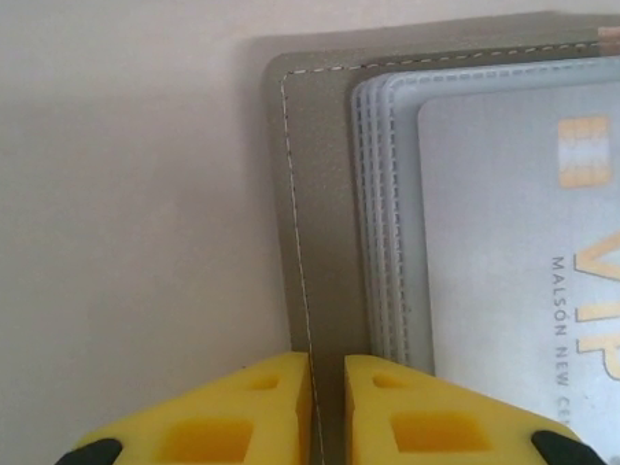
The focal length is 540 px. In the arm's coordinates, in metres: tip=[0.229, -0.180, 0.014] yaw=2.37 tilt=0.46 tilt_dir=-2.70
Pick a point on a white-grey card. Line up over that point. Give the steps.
White-grey card: pixel (564, 303)
Going straight down, the gripper lands at: (326, 379)
Error right in the picture ~ 0.038 m
Error up in the picture ~ 0.013 m
Picture right, in the arm's axes = (cos(yaw), sin(yaw)) = (cos(2.37), sin(2.37)) = (-0.717, 0.697)
Picture up, in the arm's axes = (-sin(yaw), cos(yaw)) = (-0.697, -0.717)
Move = error right * picture right + error up * picture up = 0.038 * (-0.717, 0.697) + 0.013 * (-0.697, -0.717) = (-0.036, 0.017) m
New position = tip + move = (0.229, -0.180) + (-0.036, 0.017) = (0.193, -0.163) m
Distance to move = sqrt((-0.036)**2 + 0.017**2) = 0.040 m
Lined up to begin with (within 0.02 m)? 0.040 >= 0.02, so no
